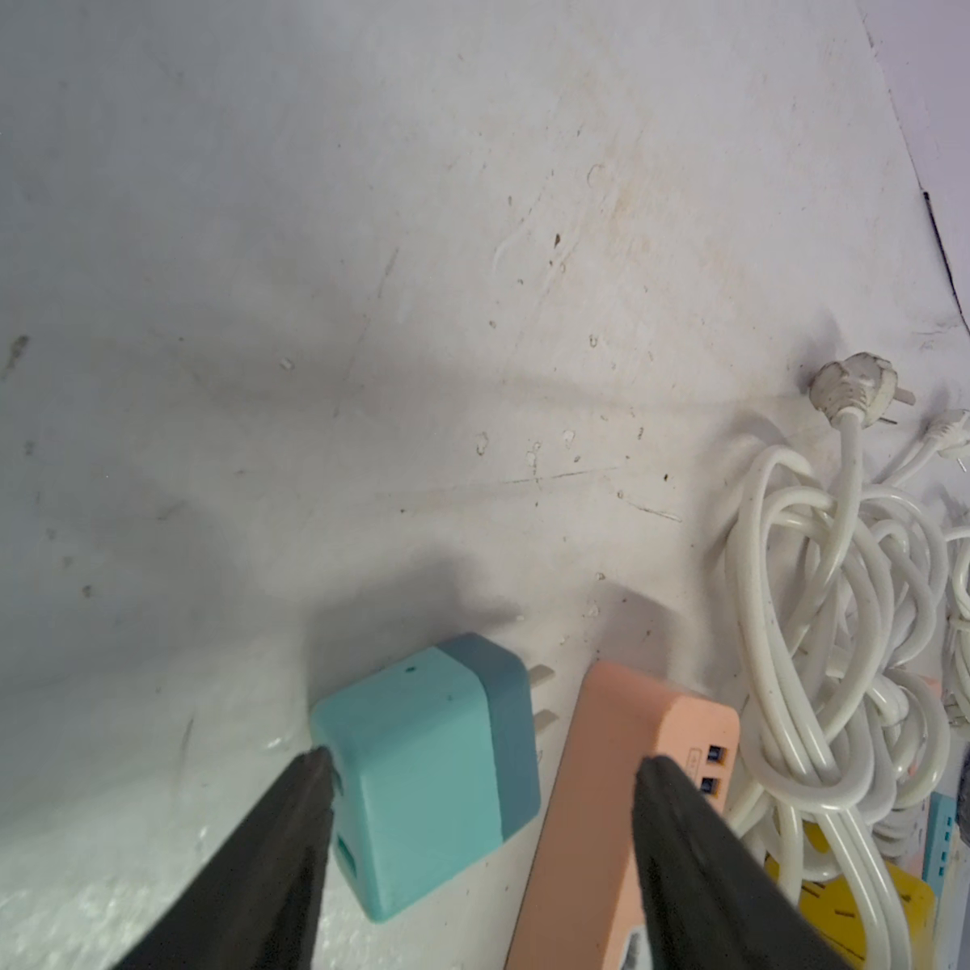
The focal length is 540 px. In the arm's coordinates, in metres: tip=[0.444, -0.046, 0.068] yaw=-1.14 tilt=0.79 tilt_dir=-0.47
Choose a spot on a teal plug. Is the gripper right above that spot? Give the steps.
Teal plug: at (426, 757)
Going straight down, the gripper lands at: (423, 735)
Error right in the picture ≈ 0.000 m
Error up in the picture ≈ -0.004 m
Picture right, in the arm's axes = (cos(yaw), sin(yaw)) = (cos(-1.14), sin(-1.14)) = (0.418, -0.909)
Picture up, in the arm's axes = (-sin(yaw), cos(yaw)) = (0.909, 0.418)
Move = error right * picture right + error up * picture up = 0.000 * (0.418, -0.909) + (-0.004) * (0.909, 0.418) = (-0.004, -0.002) m
New position = tip + move = (0.444, -0.046) + (-0.004, -0.002) = (0.440, -0.048) m
Length of the move = sqrt((-0.004)^2 + (-0.002)^2) = 0.004 m
Lined up (within 0.02 m)? 0.004 < 0.02, so yes
